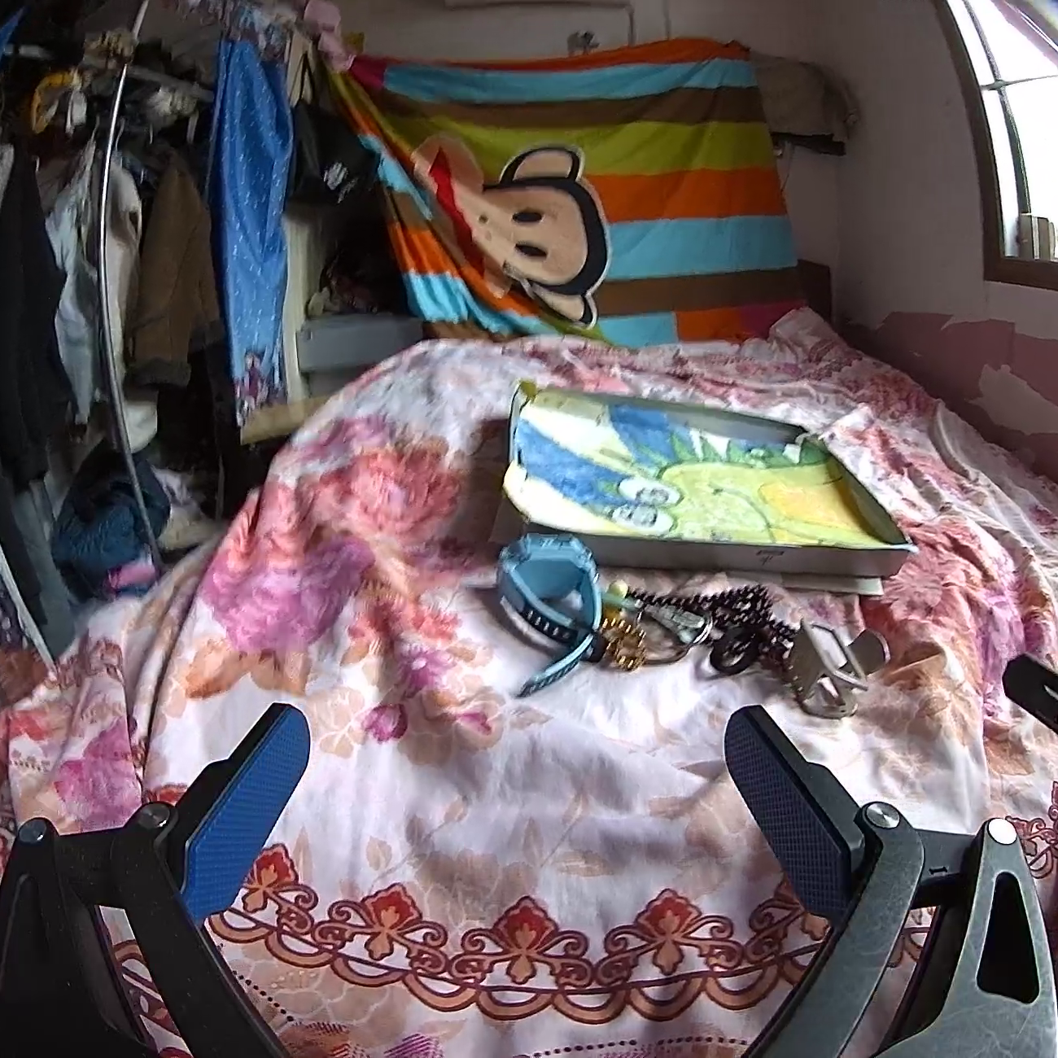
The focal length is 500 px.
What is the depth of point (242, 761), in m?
0.080
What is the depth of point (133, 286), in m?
0.626
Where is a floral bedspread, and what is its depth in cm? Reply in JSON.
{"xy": [483, 872], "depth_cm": 16.1}
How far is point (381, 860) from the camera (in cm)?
16.6
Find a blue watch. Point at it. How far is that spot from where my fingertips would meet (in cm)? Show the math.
Where the fingertips would meet: pixel (517, 698), depth: about 13.1 cm
Blue watch: pixel (541, 570), depth: about 29.5 cm
Ahead = object depth - fingertip depth = 29.5 - 13.1 = 16.4 cm
Right of the fingertips: about 1.4 cm
Down from the fingertips: about -3.3 cm
Straight-line distance = sqrt(ahead^2 + right^2 + down^2) = sqrt(16.4^2 + 1.4^2 + (-3.3)^2) = 16.8 cm
